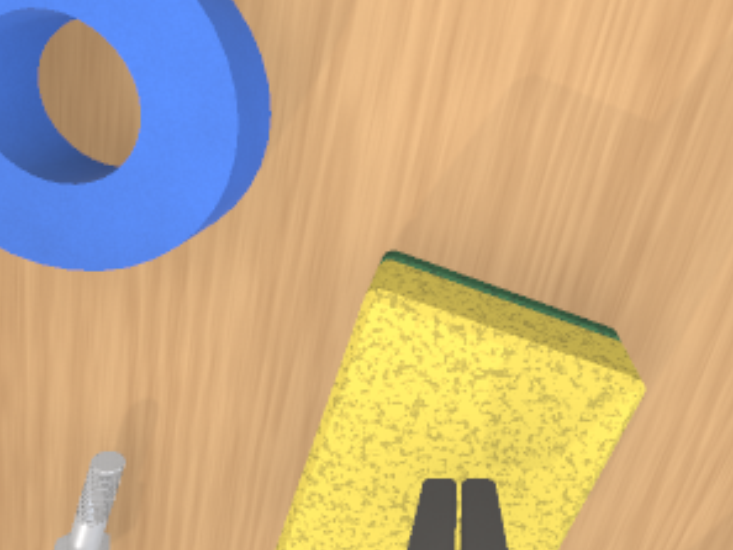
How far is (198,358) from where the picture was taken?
6.24 inches

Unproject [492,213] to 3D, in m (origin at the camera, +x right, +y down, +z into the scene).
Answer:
(0.029, -0.014, 0.132)

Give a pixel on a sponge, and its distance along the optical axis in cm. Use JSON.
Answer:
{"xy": [445, 413], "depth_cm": 12.1}

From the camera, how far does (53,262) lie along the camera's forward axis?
0.435 feet

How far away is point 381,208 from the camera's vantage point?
0.446ft

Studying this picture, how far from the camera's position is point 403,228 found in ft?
0.448

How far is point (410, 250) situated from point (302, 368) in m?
0.043

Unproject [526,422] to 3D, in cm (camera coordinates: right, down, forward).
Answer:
(3.4, 3.1, 11.9)

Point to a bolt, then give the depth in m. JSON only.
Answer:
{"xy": [90, 524], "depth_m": 0.170}

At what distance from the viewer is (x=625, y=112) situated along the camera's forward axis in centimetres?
11.8

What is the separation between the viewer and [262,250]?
14.5 cm

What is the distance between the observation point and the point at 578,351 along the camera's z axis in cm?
11.7

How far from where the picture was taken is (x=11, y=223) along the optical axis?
13.1 cm
